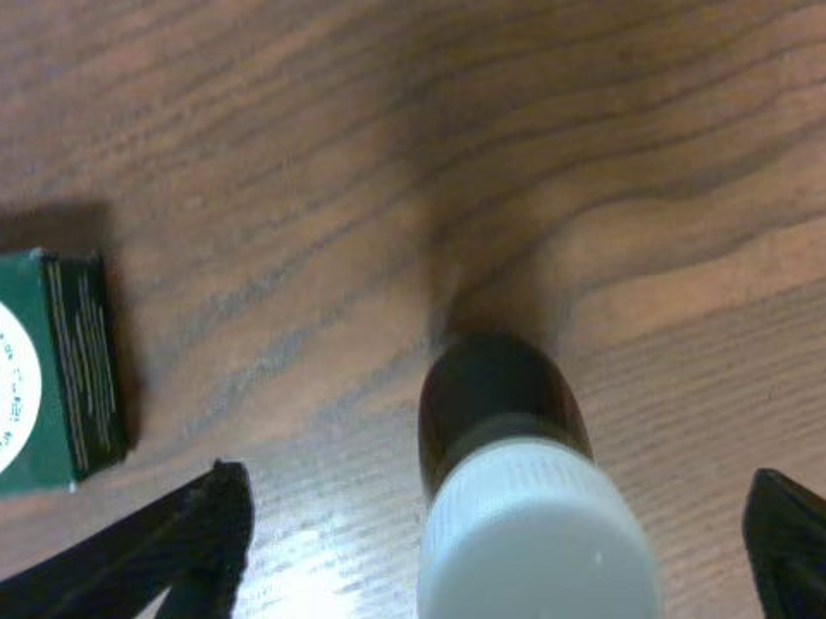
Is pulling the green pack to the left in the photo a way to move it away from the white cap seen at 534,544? yes
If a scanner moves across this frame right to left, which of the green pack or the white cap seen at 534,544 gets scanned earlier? the white cap
